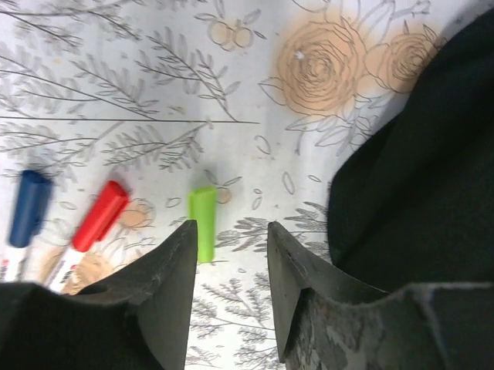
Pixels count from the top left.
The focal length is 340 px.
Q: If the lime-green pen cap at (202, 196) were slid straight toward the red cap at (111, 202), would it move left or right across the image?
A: left
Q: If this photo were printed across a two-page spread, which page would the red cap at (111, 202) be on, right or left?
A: left
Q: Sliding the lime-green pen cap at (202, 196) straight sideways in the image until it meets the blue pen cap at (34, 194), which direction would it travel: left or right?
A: left
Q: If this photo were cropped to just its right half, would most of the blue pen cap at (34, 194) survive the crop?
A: no
